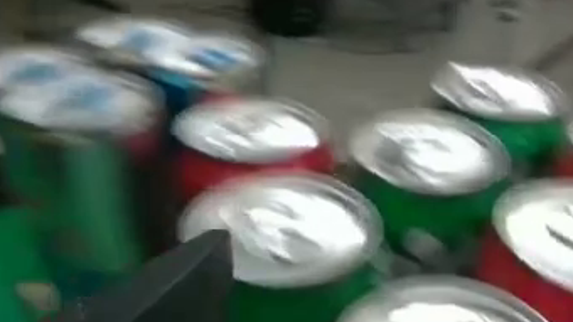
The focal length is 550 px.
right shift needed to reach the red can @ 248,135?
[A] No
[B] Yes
A
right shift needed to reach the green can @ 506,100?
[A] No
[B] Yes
B
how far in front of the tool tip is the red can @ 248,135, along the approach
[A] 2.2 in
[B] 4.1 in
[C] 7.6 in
B
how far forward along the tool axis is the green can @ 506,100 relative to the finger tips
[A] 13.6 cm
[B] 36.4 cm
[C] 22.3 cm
A
